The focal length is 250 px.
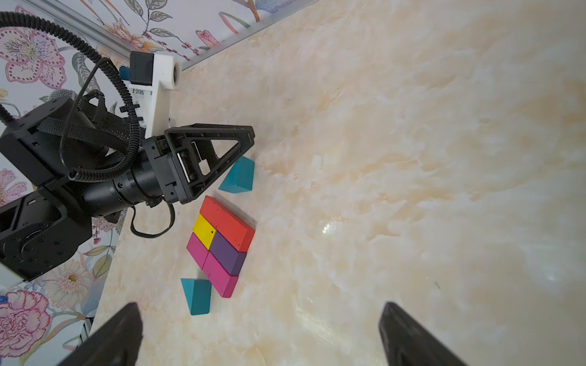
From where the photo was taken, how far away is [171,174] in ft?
0.732

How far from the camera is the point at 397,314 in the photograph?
3.47 inches

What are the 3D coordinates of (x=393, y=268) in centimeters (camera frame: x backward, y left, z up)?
(-21.9, -8.0, -6.5)

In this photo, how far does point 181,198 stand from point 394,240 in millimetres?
192

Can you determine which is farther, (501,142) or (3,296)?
(3,296)

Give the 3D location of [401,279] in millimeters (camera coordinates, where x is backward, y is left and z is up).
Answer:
(-214, -84, -71)

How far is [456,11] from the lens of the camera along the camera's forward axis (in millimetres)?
243

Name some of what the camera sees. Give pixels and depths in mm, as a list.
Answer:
- rectangle [220,245]: 336 mm

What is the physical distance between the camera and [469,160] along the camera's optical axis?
0.208 metres

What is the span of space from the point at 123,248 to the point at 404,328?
0.709 meters

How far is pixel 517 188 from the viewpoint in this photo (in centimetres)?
18.9

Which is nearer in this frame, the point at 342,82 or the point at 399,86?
the point at 399,86

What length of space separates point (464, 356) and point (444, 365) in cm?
14.8

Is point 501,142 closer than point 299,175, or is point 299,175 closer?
point 501,142

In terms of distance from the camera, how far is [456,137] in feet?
0.713

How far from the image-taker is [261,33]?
17.17 inches

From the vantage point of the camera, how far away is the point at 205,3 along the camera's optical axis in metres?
0.460

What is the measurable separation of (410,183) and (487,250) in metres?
0.066
